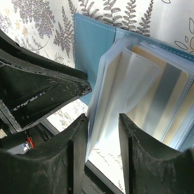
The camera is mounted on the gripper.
How far do I shift left or right to line up with the tan card seen at (189, 98)? I need it in centimeters. -> 6.1 cm right
